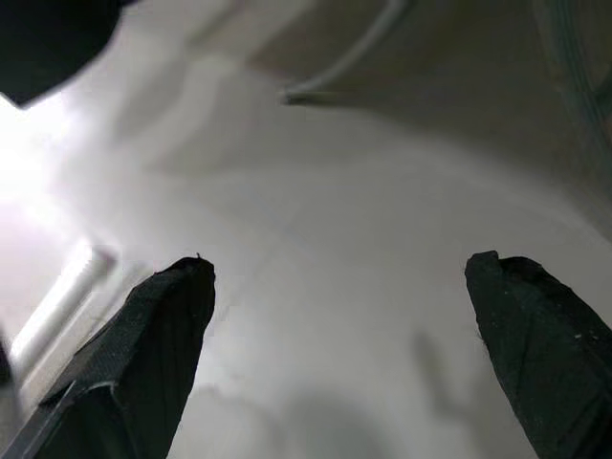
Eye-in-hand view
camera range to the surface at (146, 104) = 84 centimeters
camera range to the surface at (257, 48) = 84 centimeters
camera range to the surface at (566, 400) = 7 centimeters
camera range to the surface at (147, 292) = 8 centimeters
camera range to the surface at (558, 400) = 7 centimeters
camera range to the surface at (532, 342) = 7 centimeters
